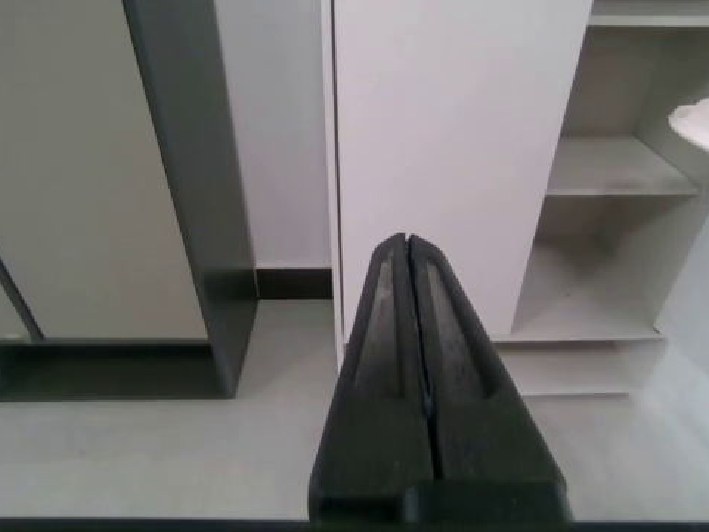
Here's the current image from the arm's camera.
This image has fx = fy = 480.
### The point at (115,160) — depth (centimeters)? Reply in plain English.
The distance from the camera to the point at (115,160) is 52.0 centimeters.

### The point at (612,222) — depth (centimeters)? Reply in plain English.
The distance from the camera to the point at (612,222) is 80.1 centimeters.

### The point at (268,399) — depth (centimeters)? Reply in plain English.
The distance from the camera to the point at (268,399) is 77.7 centimeters.

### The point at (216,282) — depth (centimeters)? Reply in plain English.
The distance from the camera to the point at (216,282) is 68.0 centimeters.

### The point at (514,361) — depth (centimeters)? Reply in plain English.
The distance from the camera to the point at (514,361) is 79.5 centimeters.

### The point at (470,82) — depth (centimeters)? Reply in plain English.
The distance from the camera to the point at (470,82) is 47.3 centimeters.

